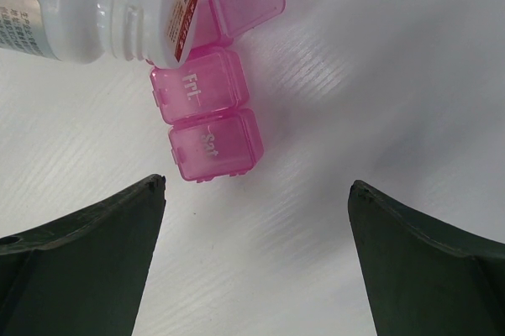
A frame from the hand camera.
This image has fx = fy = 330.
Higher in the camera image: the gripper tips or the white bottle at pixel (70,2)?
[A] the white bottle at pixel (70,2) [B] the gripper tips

A

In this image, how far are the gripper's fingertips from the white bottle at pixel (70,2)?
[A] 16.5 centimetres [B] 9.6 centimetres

B

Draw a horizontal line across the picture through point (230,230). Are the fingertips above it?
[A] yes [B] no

A

